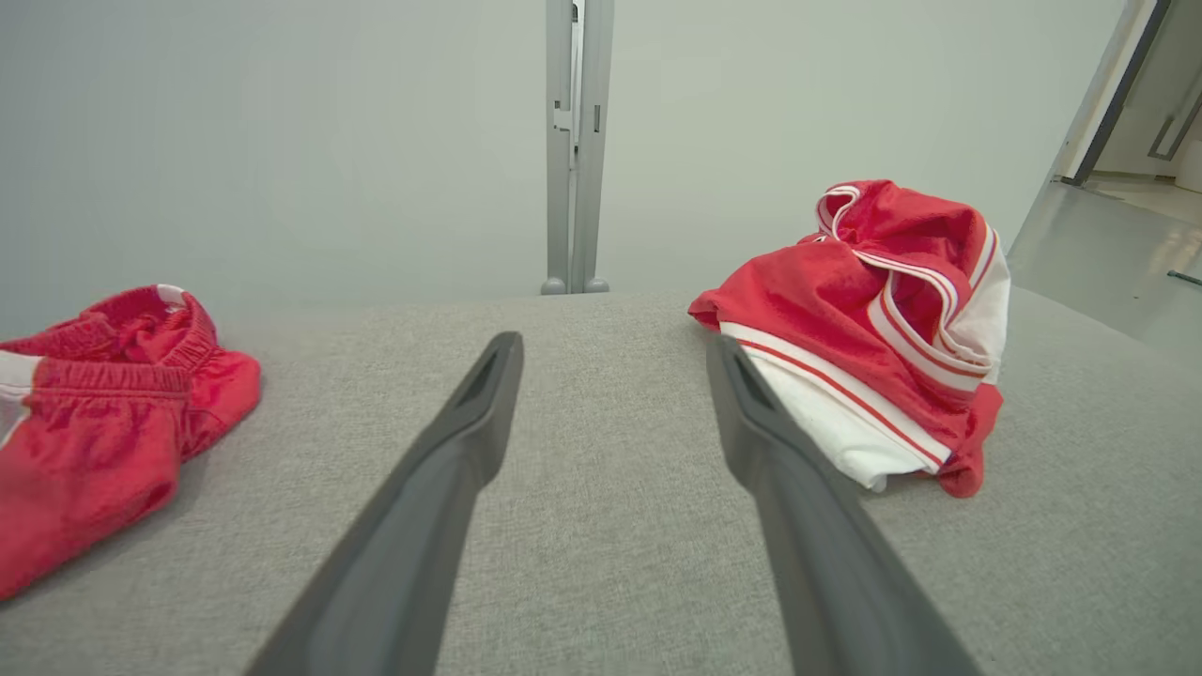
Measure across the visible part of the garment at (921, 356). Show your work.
Physical span: about 15.4 cm
Endpoints: (808, 235), (991, 430)
Span in pixels = sqrt((991 - 808)^2 + (430 - 235)^2) = 267 px
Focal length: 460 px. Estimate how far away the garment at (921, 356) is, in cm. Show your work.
Depth = focal length * physical span / span in pixels = 460 * 15.4 / 267 = 26.5 cm
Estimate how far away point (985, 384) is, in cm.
27.2
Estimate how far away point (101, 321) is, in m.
0.243
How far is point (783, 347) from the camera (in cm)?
27.4
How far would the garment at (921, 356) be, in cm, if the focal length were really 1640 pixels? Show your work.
Depth = focal length * physical span / span in pixels = 1640 * 15.4 / 267 = 94.6 cm
